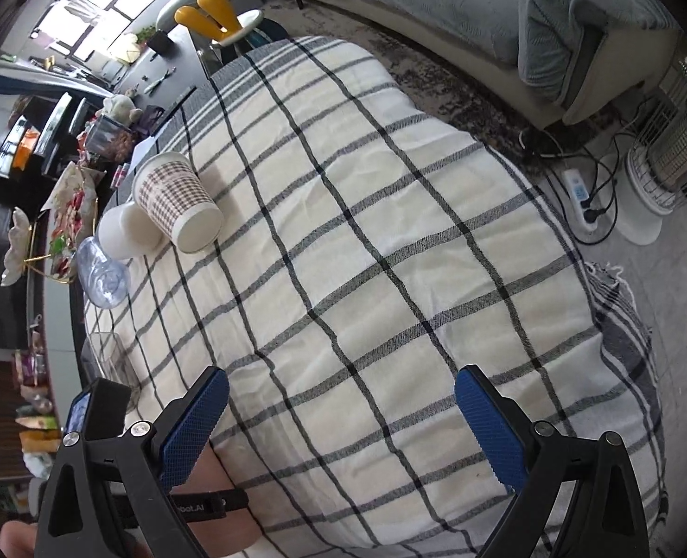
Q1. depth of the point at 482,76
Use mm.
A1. 467 millimeters

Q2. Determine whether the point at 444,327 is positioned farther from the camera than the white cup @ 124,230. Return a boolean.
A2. false

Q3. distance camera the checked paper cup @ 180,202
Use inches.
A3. 7.9 inches

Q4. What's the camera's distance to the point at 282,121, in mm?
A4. 238 millimeters

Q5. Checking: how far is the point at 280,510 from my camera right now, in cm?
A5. 18.1 centimeters

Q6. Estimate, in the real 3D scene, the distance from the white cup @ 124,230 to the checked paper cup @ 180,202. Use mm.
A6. 97 millimeters

